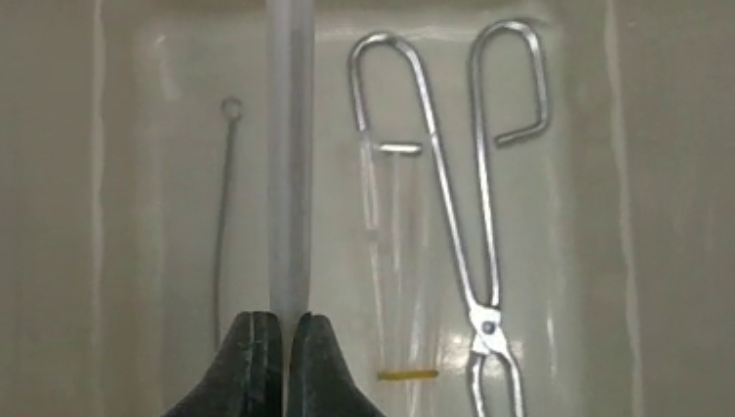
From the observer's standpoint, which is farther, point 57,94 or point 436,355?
point 436,355

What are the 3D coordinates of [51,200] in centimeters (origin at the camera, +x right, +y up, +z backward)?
(-9.1, 0.2, -23.9)

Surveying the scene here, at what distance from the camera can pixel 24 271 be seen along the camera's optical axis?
0.709ft

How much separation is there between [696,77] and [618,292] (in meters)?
0.082

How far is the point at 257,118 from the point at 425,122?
6.5 centimetres

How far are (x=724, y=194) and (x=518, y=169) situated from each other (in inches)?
4.13

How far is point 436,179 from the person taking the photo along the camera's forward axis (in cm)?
33.0

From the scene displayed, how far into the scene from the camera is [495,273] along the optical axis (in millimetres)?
326

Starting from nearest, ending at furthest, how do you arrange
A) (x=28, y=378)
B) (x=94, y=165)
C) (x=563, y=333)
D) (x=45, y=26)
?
(x=28, y=378) → (x=45, y=26) → (x=94, y=165) → (x=563, y=333)

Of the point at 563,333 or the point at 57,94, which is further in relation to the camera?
the point at 563,333

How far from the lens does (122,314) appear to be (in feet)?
0.967

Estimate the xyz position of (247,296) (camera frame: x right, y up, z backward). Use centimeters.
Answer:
(-4.5, -3.3, -31.7)

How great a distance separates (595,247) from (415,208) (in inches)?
2.66

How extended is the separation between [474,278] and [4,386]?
7.09 inches

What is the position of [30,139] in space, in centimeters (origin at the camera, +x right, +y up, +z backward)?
(-9.1, 1.8, -22.4)

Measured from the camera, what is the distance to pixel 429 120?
331mm

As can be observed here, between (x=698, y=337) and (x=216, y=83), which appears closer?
(x=698, y=337)

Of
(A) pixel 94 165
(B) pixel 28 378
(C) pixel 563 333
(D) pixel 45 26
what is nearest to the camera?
(B) pixel 28 378

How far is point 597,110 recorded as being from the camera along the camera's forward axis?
1.026ft

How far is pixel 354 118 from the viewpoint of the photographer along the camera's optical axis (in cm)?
33.1

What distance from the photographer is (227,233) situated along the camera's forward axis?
32.0 centimetres

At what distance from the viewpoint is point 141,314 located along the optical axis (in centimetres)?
30.9
